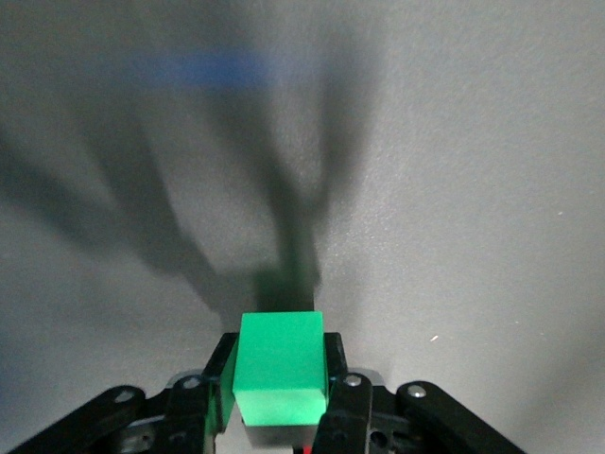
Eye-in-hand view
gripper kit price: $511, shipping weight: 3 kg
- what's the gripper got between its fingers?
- a green block
- how far is the cube at pixel x=280, y=366 from the spot at pixel x=254, y=46 in real life
Reply in plain English.
- Roughly 4.2 in.
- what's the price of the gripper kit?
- the gripper kit costs $511.
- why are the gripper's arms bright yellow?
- they're not, they're black
- The spot at pixel x=377, y=249 and the spot at pixel x=443, y=163: which of them is farther from the lens? Reply in plain English.
- the spot at pixel x=377, y=249
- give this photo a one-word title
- grasp
